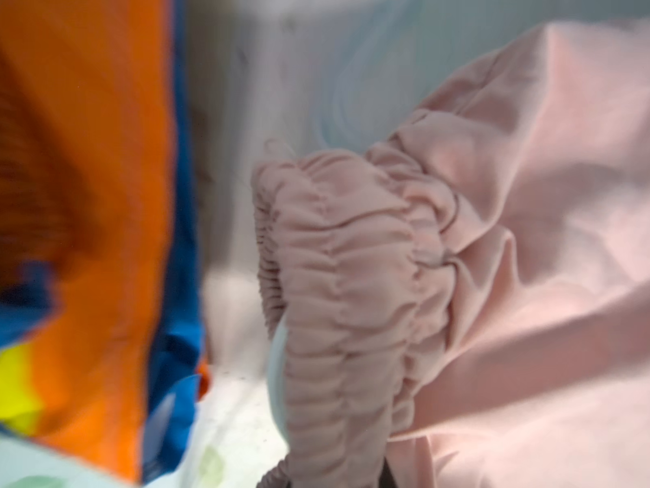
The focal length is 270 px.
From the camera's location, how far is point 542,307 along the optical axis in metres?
0.11

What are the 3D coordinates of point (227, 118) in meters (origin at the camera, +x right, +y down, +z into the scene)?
(-0.042, -0.050, 0.124)

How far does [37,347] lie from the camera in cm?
8.3

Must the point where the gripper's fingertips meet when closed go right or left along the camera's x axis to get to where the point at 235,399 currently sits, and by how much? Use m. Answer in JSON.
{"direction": "left", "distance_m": 0.053}

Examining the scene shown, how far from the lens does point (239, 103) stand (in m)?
0.12

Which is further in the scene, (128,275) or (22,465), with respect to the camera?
(22,465)

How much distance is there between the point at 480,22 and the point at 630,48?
0.172 feet

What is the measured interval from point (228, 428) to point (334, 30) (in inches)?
7.52

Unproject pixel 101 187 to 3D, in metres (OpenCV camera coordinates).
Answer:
(-0.060, -0.014, 0.078)

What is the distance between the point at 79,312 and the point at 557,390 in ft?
0.60

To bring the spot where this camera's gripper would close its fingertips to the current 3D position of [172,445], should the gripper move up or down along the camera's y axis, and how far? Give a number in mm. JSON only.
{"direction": "down", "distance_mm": 29}

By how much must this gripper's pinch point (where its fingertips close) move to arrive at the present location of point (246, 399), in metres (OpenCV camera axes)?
(-0.047, 0.023, 0.058)

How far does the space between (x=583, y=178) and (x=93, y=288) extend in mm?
168

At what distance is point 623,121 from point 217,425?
0.23 meters

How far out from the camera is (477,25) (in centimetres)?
11.1

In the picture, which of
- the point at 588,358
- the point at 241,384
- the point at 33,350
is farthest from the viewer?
the point at 241,384

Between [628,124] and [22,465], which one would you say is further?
[22,465]

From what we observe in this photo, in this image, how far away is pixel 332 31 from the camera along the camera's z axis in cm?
11.6

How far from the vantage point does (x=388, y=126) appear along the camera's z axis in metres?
0.12

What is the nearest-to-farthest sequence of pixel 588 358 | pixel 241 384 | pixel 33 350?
1. pixel 33 350
2. pixel 588 358
3. pixel 241 384

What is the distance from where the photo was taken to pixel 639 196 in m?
0.10

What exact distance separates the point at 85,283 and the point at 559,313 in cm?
17.2

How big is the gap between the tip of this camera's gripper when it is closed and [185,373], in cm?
6.8

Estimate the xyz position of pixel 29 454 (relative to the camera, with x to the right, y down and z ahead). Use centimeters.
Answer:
(-17.8, 11.9, 16.5)

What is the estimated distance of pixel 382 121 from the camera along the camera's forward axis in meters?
0.12

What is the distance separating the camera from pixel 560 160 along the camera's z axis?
0.332 ft
